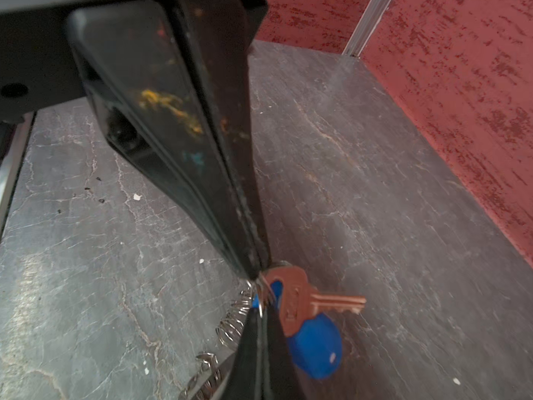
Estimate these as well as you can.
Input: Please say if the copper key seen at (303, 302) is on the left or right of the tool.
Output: Right
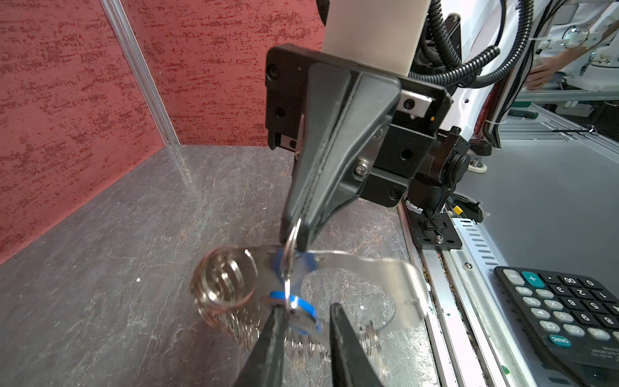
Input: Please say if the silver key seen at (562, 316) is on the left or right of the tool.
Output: Right
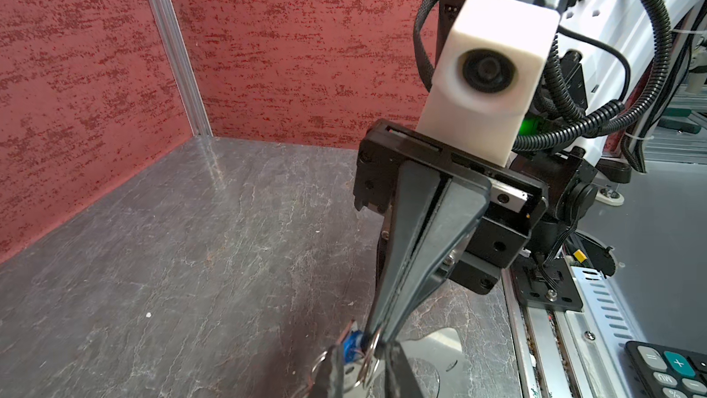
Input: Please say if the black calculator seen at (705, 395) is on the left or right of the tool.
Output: Right
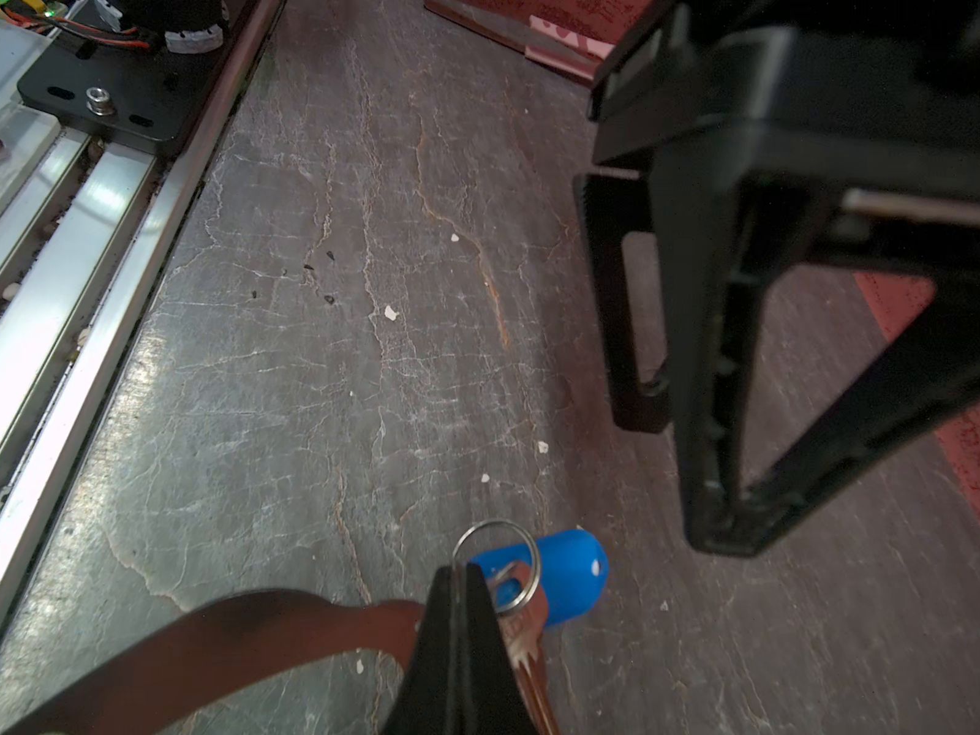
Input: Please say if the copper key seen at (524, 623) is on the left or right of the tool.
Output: Right
